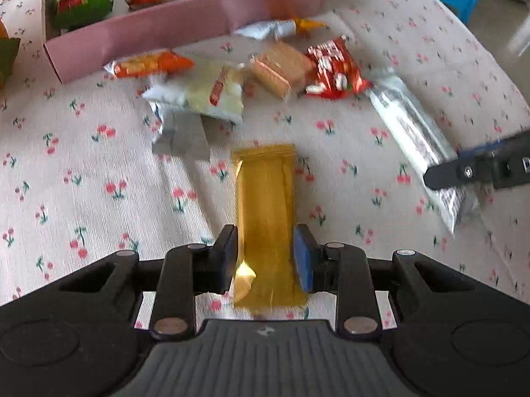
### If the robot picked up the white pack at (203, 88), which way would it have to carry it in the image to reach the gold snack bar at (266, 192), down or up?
down

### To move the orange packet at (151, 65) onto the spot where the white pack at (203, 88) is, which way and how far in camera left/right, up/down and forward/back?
right 1.3 in, down 0.6 in and forward 0.4 in

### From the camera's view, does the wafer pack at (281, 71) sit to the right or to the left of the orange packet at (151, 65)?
right

